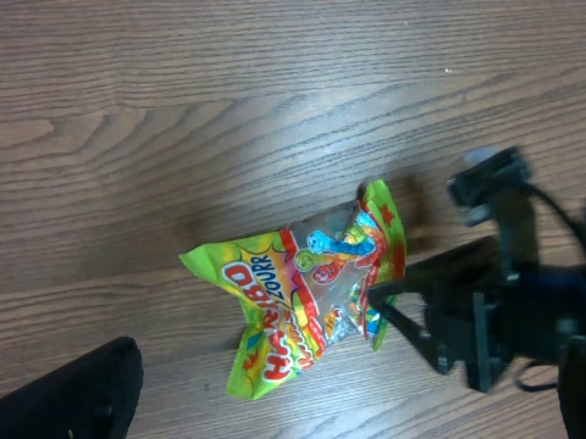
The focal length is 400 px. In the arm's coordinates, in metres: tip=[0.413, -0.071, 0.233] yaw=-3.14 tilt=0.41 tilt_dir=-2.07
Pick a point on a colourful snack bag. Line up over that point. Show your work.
Colourful snack bag: at (298, 272)
Going straight down, the gripper lands at: (288, 238)
Offset right in the image ≈ 0.007 m
Offset up in the image ≈ -0.023 m
Image right, in the arm's axes = (cos(yaw), sin(yaw)) = (cos(-3.14), sin(-3.14)) = (-1.000, -0.002)
Image up, in the arm's axes = (-sin(yaw), cos(yaw)) = (0.002, -1.000)
Move = offset right × image right + offset up × image up = 0.007 × (-1.000, -0.002) + (-0.023) × (0.002, -1.000) = (-0.007, 0.023) m
Goal = tip + move = (0.413, -0.071) + (-0.007, 0.023) = (0.406, -0.048) m
Length of the move = √((-0.007)² + 0.023²) = 0.024 m
Already lined up (within 0.02 m)? 0.024 ≥ 0.02, so no
